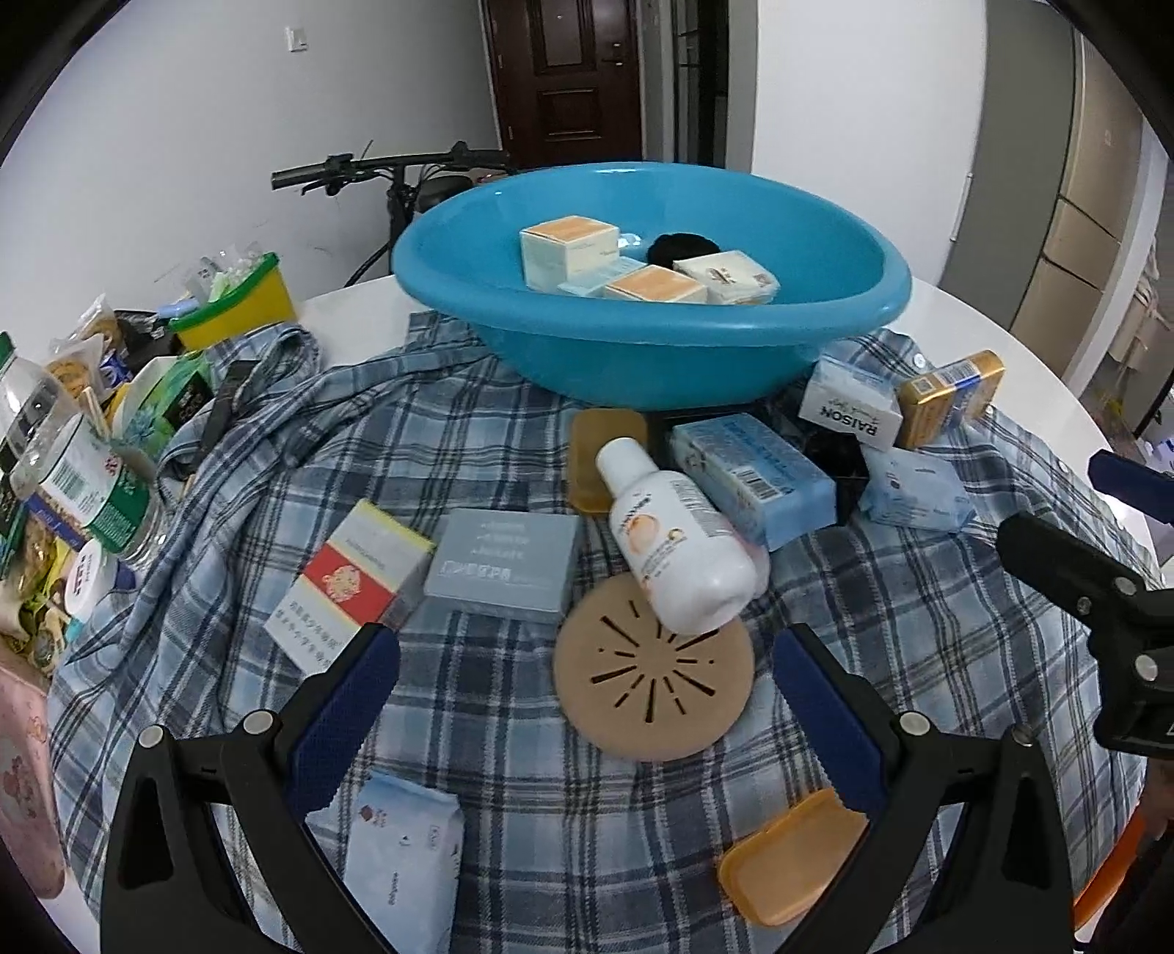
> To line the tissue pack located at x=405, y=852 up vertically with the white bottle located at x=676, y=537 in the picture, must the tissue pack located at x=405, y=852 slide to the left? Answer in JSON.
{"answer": "no"}
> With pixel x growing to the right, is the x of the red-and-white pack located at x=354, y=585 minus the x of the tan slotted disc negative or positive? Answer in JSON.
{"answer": "negative"}
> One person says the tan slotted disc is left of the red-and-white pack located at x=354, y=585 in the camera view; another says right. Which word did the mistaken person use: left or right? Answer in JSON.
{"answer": "left"}
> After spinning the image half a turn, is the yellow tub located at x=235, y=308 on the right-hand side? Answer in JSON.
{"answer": "yes"}
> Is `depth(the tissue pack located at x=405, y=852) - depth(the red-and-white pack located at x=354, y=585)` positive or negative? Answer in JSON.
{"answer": "negative"}
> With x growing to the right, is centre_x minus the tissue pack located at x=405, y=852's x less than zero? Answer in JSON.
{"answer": "no"}
